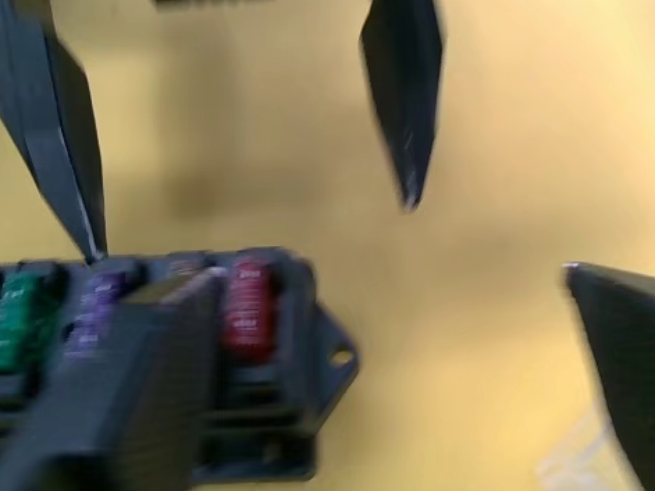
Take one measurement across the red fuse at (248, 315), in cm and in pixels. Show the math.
Real size ≈ 2.2 cm
Edges: (248, 258), (248, 362)
Size in the image = 362 - 258 = 104 px
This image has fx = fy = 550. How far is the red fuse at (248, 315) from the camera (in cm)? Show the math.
Distance = focal length · real size / size in the image = 550 · 2.2 / 104 = 11.6 cm
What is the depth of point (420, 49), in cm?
13.1
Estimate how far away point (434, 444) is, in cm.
14.0
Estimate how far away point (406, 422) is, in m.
0.141
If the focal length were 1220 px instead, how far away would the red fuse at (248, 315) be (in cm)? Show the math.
Distance = focal length · real size / size in the image = 1220 · 2.2 / 104 = 25.8 cm
